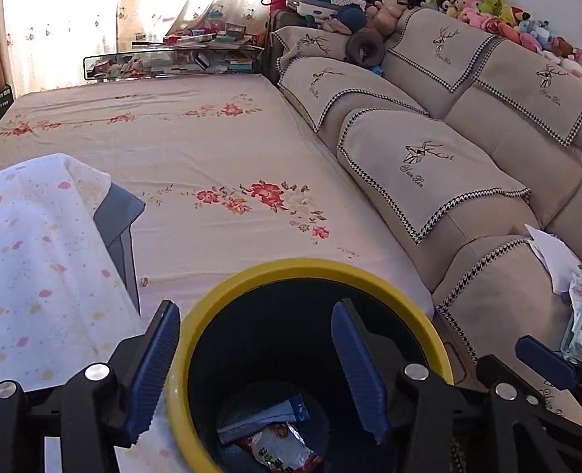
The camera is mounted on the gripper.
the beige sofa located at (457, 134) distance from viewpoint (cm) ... 121
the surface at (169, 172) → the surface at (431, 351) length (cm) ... 109
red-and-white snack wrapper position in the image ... (282, 453)
